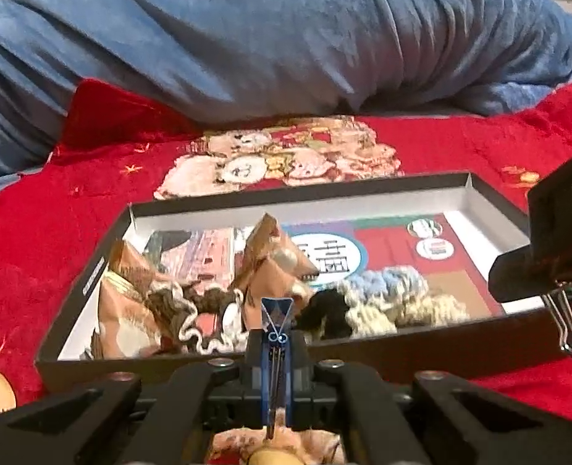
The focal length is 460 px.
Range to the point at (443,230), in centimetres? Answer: 37.3 cm
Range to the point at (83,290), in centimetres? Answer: 28.6 cm
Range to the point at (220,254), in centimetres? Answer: 37.0 cm
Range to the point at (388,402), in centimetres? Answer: 8.4 cm
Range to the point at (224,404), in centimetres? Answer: 9.7 cm
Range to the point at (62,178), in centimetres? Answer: 55.8 cm
